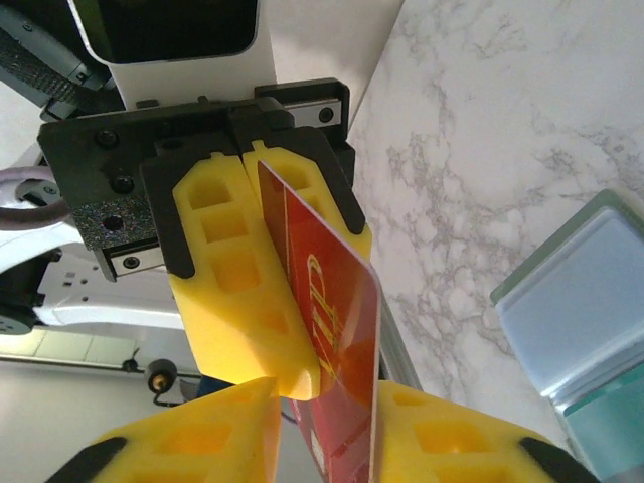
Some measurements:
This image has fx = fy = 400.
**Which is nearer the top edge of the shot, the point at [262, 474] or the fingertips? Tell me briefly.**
The fingertips are closer to the top edge than the point at [262, 474].

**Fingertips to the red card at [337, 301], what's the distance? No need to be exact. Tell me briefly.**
The red card at [337, 301] is 4 cm away.

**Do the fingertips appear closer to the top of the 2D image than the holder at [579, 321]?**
No.

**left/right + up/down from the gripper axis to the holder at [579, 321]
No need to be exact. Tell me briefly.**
Move 14 cm right and 6 cm down.

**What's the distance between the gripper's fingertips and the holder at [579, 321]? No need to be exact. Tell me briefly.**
I'd put it at 18 cm.

